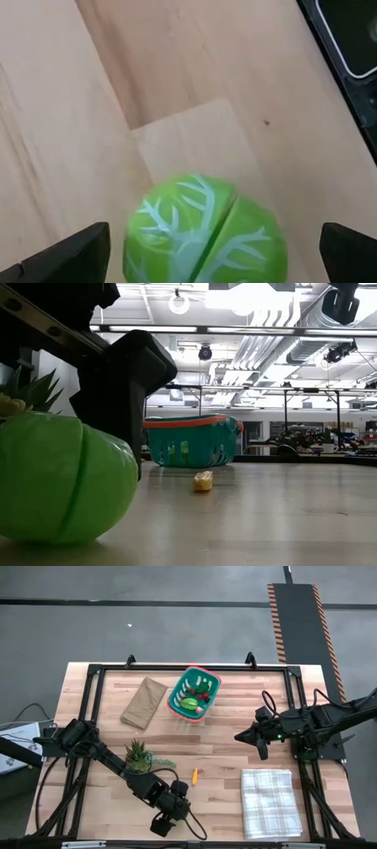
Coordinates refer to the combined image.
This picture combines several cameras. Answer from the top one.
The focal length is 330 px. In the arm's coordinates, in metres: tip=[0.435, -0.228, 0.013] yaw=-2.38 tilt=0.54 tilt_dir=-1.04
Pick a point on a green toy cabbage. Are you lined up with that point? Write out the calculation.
Green toy cabbage: at (206, 255)
Where the gripper would land: (223, 239)
Offset right in the image ≈ -0.008 m
Offset up in the image ≈ -0.004 m
Image right, in the arm's axes = (cos(yaw), sin(yaw)) = (cos(-2.38), sin(-2.38)) = (-0.724, -0.690)
Image up, in the arm's axes = (-sin(yaw), cos(yaw)) = (0.690, -0.724)
Move = offset right * image right + offset up * image up = -0.008 * (-0.724, -0.690) + (-0.004) * (0.690, -0.724) = (0.003, 0.008) m
New position = tip + move = (0.435, -0.228) + (0.003, 0.008) = (0.438, -0.220) m
Distance to move = sqrt(0.003^2 + 0.008^2) = 0.009 m
Lined up (within 0.02 m)? 0.009 < 0.02, so yes
